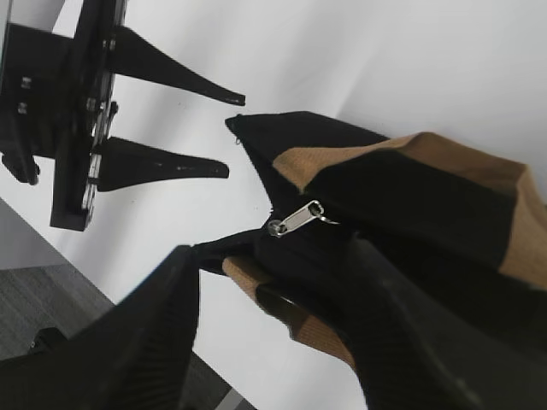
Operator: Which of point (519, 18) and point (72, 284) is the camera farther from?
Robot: Point (72, 284).
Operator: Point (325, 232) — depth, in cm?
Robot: Roughly 22.7 cm.
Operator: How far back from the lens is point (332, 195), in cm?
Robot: Roughly 22.9 cm.
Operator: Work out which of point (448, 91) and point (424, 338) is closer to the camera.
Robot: Point (424, 338).
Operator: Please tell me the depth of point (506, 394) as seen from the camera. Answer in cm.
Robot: Roughly 5.6 cm.
